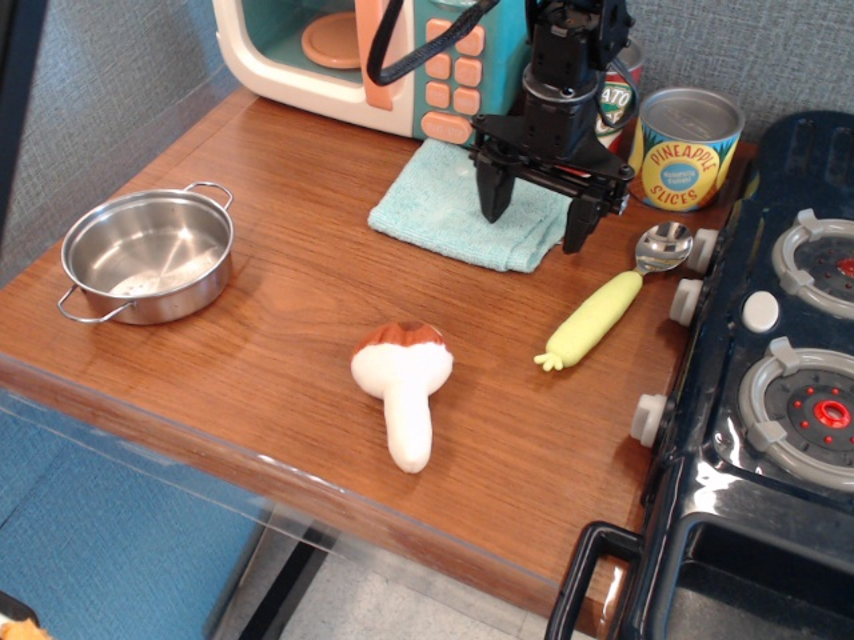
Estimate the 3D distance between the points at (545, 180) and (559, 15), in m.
0.103
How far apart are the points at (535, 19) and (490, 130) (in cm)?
8.2
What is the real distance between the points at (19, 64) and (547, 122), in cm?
33.7
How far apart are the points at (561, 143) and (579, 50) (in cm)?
5.9
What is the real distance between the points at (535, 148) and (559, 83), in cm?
4.8
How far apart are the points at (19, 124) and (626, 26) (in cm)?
34.5
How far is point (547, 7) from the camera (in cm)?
41.5
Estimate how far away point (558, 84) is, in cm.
42.6
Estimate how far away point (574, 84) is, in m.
0.420
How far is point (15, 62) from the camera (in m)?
0.145
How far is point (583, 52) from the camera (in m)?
0.406
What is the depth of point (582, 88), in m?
0.428
